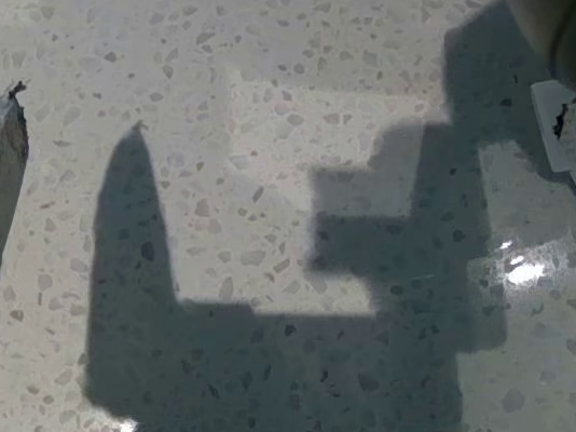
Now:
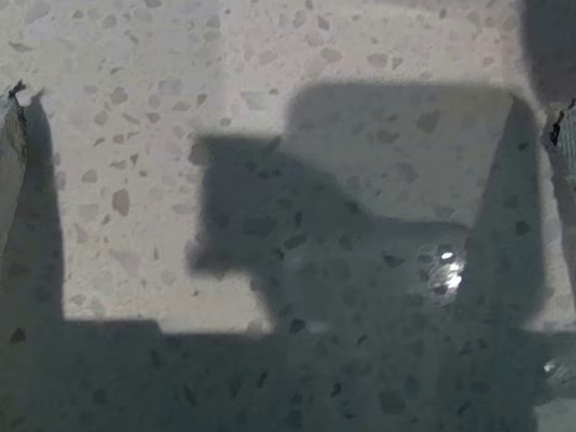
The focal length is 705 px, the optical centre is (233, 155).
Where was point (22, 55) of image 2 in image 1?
[63, 149]
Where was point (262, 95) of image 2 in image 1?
[245, 157]
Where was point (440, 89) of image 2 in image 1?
[383, 134]
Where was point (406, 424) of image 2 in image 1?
[380, 397]
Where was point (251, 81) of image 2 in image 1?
[236, 148]
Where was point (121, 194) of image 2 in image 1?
[147, 245]
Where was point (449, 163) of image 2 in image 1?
[395, 192]
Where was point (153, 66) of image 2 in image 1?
[161, 145]
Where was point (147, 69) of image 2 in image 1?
[157, 148]
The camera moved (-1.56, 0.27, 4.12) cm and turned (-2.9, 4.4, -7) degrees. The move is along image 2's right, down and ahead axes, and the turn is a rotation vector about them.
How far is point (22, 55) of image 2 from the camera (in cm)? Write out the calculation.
Same point in image 1: (63, 149)
Lens distortion: small
Corrected for the turn = (63, 149) rotated by (2.9, -4.4, 7) degrees = (8, 88)
Shift in y = 88 - 55 = 33 px
Pixels from centre = 88 - 155 = -67 px
Depth = (focal length · move down - pixels from centre · move ahead) / shift = (705 · 0.27 - (-67) · 4.12) / 33 = (190.35 - (-276.04)) / 33 = 466.39 / 33 = 14.1 cm
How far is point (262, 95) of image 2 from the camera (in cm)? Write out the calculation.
Same point in image 1: (245, 157)
Lens distortion: small
Corrected for the turn = (245, 157) rotated by (2.9, -4.4, 7) degrees = (193, 119)
Shift in x = 193 - 262 = -69 px
Pixels from centre = 193 - 233 = -40 px
Depth = (focal length · move right - pixels from centre · move ahead) / shift = (705 · (-1.56) - (-40) · 4.12) / (-69) = (-1099.8 - (-164.8)) / (-69) = -935 / (-69) = 13.6 cm
